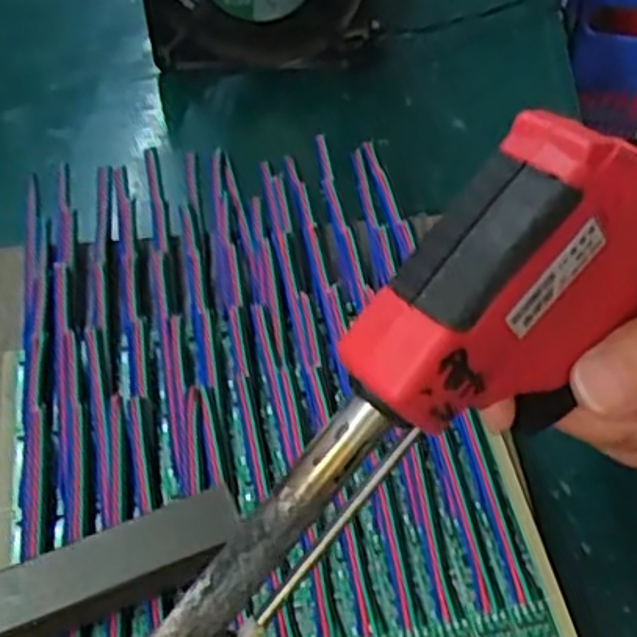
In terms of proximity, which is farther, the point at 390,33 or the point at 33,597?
the point at 390,33

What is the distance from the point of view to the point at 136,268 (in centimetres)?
34.8

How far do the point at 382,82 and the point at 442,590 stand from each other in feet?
1.027

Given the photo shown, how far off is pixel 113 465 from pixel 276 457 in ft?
0.173

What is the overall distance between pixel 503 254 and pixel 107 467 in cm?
15.8

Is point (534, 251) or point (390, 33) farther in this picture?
point (390, 33)

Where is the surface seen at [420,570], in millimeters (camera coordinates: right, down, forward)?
(32, 78, 272)

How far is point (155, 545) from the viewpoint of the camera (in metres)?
0.258

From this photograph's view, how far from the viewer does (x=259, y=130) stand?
0.504 metres

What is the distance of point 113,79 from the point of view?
1.624ft

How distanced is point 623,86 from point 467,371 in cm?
114.9

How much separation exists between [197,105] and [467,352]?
34.1 cm

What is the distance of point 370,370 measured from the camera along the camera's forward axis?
208mm

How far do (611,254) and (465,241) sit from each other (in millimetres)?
41

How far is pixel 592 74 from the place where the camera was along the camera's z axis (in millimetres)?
1233

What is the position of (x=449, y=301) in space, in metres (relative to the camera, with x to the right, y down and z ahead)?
(0.031, -0.004, 0.205)

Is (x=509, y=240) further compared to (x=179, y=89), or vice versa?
(x=179, y=89)

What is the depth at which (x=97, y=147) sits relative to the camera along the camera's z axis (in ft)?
1.504

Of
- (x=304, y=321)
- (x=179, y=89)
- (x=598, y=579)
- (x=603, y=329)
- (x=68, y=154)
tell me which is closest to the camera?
(x=603, y=329)

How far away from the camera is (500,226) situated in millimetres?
205

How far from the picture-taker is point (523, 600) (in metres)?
0.265

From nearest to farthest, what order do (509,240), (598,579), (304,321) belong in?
1. (509,240)
2. (598,579)
3. (304,321)

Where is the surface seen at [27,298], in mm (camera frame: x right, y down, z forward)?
(-108, -7, 343)
